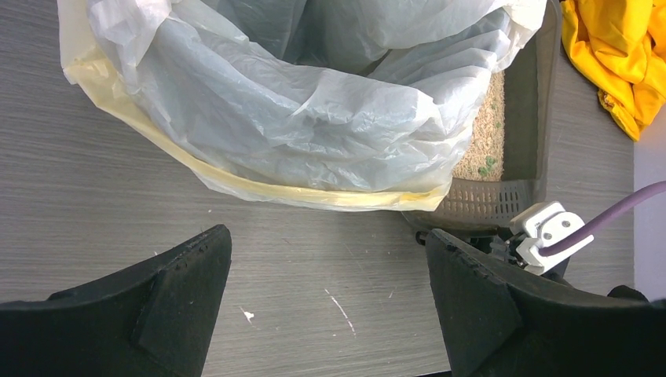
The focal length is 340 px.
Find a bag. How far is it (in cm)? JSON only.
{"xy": [309, 137], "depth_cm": 15.7}
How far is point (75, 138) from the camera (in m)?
0.33
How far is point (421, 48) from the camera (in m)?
0.23
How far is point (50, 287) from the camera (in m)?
0.32
